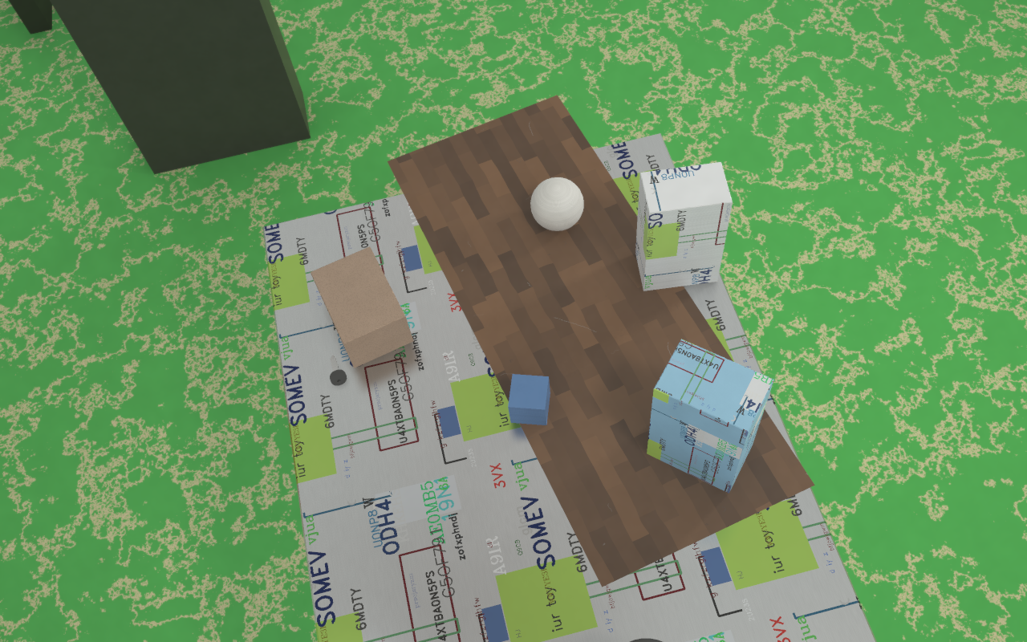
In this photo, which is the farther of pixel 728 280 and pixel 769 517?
pixel 728 280

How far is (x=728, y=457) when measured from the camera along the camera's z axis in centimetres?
99.1

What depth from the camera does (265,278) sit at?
88.02 inches

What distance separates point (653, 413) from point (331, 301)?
0.404 m

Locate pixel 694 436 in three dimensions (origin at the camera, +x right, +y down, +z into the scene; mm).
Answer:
(182, 117, 995)

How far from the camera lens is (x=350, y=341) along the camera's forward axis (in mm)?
1127

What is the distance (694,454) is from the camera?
1.029 meters

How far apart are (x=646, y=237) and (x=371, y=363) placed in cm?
35.5

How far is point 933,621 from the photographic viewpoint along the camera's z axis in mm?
1750

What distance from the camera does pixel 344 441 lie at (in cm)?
112.7

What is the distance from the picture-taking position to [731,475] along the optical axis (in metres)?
1.022

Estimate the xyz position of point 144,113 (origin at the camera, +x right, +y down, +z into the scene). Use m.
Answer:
(-0.840, -0.472, 2.249)

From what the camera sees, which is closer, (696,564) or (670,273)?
(696,564)

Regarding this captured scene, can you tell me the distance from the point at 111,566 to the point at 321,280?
106.1cm

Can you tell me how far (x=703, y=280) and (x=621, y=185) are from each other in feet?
0.591

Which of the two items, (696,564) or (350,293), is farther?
(350,293)

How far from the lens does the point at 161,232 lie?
232.6cm
